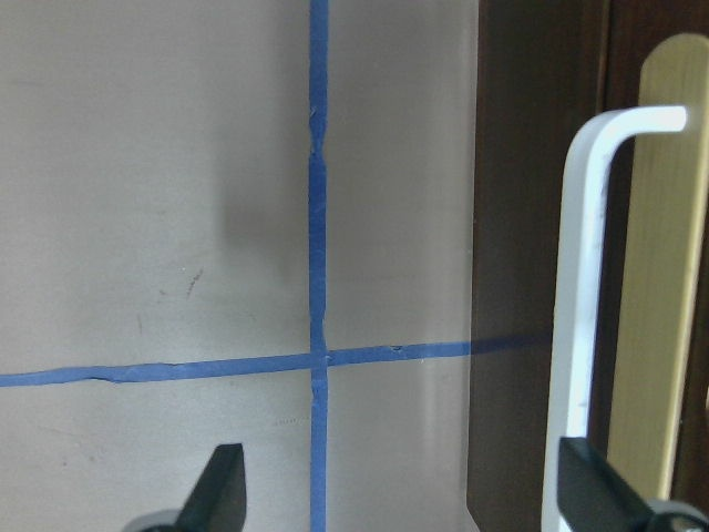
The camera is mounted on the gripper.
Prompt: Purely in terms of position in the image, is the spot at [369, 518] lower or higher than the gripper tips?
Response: lower

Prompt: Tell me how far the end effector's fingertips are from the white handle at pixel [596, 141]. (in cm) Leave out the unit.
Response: 11.9

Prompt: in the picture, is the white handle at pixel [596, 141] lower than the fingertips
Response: no

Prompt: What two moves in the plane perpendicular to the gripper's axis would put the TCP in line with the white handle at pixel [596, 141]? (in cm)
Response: right by 6.6 / up by 9.7

